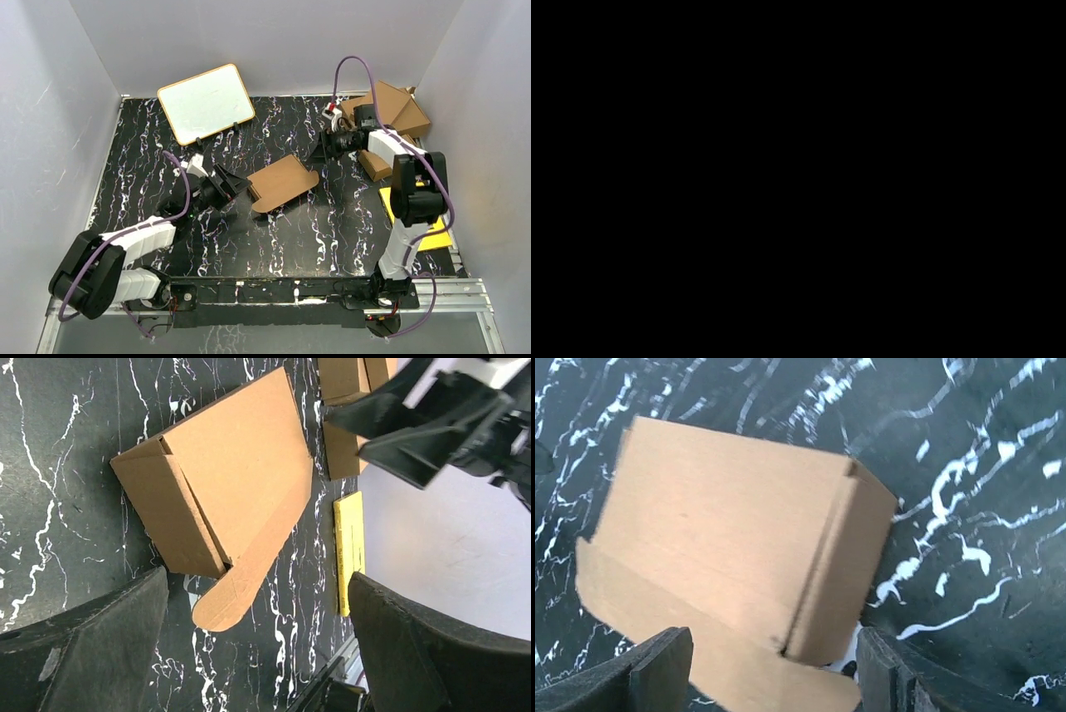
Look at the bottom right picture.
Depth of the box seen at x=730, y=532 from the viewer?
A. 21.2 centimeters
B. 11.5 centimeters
A. 21.2 centimeters
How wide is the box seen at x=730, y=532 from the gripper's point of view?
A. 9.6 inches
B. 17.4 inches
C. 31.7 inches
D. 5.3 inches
D. 5.3 inches
